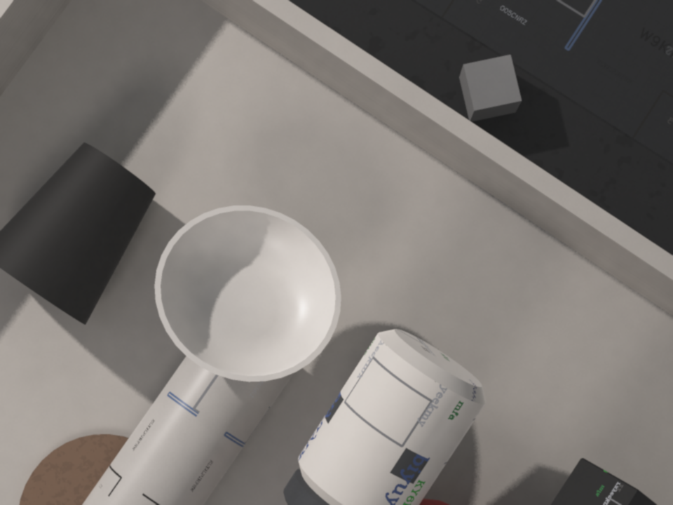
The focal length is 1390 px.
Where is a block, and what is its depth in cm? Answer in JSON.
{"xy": [490, 88], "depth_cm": 77.9}
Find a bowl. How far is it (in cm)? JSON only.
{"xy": [247, 293], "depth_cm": 73.0}
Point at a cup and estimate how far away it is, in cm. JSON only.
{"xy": [75, 231], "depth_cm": 72.8}
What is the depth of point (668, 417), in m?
0.777
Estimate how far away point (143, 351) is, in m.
0.782
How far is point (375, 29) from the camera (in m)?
0.812
